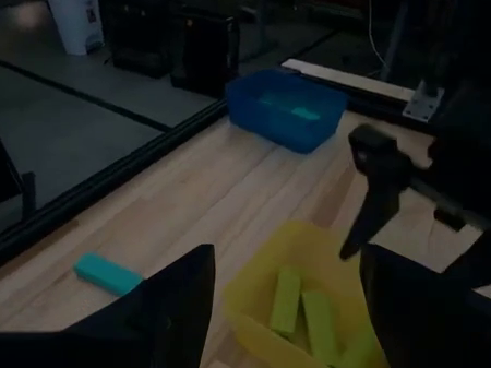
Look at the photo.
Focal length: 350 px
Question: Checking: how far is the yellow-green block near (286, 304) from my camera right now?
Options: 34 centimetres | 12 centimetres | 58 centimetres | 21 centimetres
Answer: 34 centimetres

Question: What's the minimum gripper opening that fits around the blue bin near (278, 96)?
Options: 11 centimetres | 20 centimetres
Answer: 20 centimetres

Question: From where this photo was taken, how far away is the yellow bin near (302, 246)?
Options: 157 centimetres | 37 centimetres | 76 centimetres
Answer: 37 centimetres

